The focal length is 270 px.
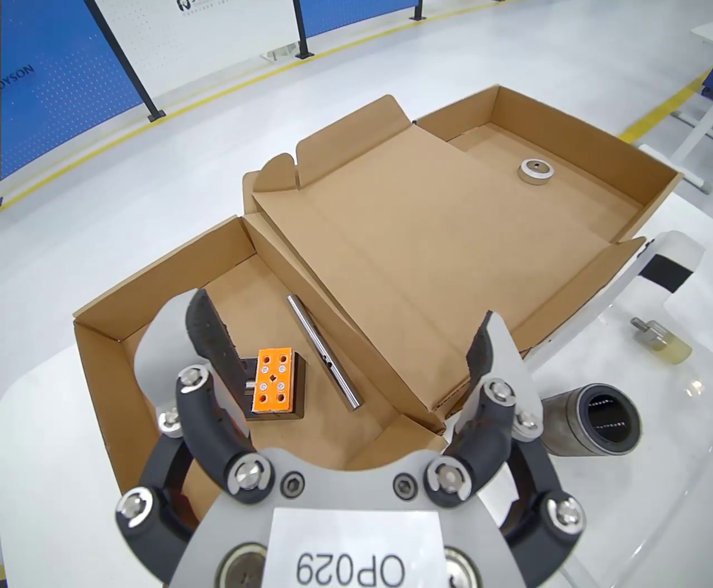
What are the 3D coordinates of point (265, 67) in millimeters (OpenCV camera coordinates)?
(-776, -2249, 2477)

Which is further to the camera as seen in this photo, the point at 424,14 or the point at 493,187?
the point at 424,14

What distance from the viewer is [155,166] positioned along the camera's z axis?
1.759 meters

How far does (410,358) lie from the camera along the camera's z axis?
21.9 cm

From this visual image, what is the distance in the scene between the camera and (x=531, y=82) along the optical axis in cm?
199.0

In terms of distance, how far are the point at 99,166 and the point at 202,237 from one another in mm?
2421

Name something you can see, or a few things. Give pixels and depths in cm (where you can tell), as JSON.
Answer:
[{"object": "small capped pin", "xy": [661, 336]}, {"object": "steel rod", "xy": [322, 354], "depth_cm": 28.6}, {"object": "orange block", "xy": [272, 383], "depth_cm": 23.5}]

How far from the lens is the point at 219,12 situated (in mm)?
1971

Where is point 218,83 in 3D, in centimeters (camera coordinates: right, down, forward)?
(-119.2, -201.0, 237.3)

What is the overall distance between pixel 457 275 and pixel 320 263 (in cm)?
13.9

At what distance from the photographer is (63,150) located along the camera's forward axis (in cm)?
194.7

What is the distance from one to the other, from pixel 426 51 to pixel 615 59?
183.0 centimetres

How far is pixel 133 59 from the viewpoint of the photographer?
6.135 feet

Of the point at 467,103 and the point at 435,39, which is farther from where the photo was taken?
the point at 435,39

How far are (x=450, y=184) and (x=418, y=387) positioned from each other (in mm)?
256

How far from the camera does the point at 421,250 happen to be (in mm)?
288

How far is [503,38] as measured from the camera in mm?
2477

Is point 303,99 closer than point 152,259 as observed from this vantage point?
No
